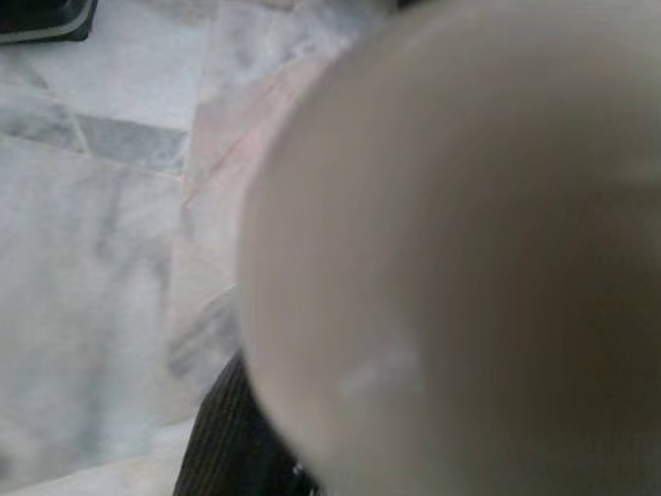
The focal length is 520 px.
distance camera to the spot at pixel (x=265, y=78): 92.7 centimetres
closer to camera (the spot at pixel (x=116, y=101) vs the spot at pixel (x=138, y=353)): the spot at pixel (x=138, y=353)
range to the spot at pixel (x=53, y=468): 67.5 centimetres
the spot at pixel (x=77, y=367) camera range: 72.3 centimetres
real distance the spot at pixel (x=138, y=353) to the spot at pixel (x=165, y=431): 11.5 centimetres
